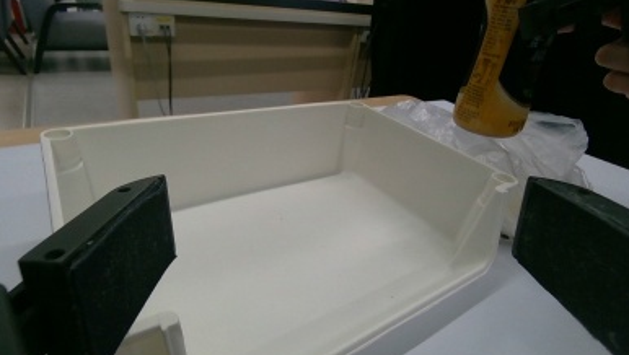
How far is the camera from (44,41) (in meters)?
2.750

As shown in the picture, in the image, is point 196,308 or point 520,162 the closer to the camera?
point 196,308

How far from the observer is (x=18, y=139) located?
1.341 feet

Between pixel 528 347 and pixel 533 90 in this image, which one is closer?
pixel 528 347

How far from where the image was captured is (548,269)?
8.4 centimetres

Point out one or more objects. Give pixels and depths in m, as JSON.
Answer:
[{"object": "bag", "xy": [532, 147], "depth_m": 0.379}, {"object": "bottle", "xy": [496, 64], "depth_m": 0.282}]

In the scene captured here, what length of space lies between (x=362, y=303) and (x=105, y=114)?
2.305 meters

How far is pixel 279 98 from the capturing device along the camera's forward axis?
6.021 ft

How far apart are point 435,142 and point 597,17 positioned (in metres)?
0.136

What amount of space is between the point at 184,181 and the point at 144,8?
4.388ft

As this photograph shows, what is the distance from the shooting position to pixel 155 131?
279 mm

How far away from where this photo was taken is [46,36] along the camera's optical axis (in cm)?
274.8

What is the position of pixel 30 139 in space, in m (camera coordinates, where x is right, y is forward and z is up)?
(-0.340, 0.412, 0.046)

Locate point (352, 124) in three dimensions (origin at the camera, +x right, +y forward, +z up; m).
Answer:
(0.042, 0.393, 0.058)

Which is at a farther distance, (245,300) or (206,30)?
(206,30)

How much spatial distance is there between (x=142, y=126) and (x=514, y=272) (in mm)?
326

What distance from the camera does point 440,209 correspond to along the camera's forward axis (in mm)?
325

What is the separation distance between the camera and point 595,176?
1.592 feet
